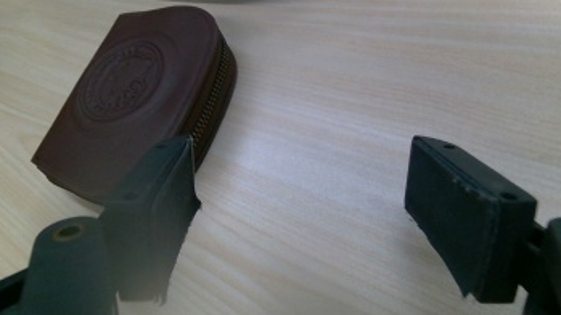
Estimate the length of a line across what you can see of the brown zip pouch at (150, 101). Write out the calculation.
Real span ≈ 10.4 cm
Edge pixels: (93, 200), (204, 12)
Apparent span = √((204 - 93)² + (200 - 12)²) = 218 px
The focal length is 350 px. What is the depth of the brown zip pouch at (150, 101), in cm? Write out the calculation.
Distance = focal length × real span / apparent span = 350 × 10.4 / 218 = 16.7 cm
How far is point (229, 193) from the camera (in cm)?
15.7
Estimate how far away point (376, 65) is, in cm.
16.0
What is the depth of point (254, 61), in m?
0.186
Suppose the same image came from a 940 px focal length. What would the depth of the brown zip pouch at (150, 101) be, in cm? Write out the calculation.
Distance = focal length × real span / apparent span = 940 × 10.4 / 218 = 44.8 cm
